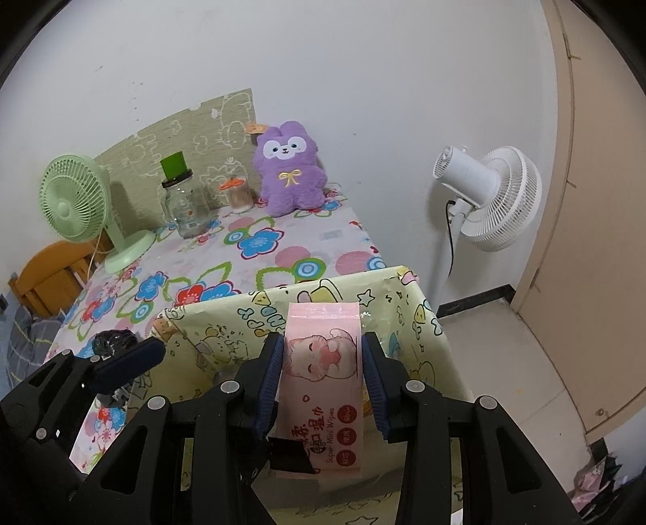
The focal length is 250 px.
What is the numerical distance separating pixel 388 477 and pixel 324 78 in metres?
0.673

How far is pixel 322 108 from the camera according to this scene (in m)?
0.489

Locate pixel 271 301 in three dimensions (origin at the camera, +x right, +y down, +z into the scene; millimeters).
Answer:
(-34, 17, 168)

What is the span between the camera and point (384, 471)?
0.407 feet

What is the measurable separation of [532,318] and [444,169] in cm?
96.6

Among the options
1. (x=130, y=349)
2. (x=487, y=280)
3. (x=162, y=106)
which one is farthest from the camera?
(x=487, y=280)

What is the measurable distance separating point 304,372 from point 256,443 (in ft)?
0.157

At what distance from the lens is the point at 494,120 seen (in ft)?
1.682

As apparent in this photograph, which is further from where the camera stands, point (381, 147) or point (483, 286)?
point (483, 286)

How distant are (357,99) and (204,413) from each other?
2.098ft

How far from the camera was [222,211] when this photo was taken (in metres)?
0.575

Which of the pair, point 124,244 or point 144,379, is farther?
point 124,244

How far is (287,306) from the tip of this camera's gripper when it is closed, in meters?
0.052

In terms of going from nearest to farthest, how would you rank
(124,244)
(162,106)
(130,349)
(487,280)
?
(130,349) < (162,106) < (124,244) < (487,280)

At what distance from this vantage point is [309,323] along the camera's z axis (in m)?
0.127

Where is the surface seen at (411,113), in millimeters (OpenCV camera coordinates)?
(233, -422, 510)

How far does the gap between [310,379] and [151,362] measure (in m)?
0.100

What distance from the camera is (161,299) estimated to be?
343 millimetres

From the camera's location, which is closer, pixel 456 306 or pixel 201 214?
pixel 201 214

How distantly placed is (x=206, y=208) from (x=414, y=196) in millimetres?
561

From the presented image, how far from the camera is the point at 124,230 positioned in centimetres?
57.4

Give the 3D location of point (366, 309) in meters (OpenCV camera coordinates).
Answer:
(0.033, 0.024, 0.180)

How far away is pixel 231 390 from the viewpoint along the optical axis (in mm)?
75

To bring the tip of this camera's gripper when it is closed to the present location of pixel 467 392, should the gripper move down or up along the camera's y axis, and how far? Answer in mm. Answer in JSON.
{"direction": "down", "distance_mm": 19}

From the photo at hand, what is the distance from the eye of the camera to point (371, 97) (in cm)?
48.1

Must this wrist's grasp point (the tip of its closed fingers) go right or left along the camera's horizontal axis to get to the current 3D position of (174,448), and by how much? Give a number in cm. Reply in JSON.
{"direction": "left", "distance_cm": 4.7}

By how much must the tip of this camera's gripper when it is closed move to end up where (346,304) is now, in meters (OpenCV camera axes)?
(0.013, -0.022, 0.004)
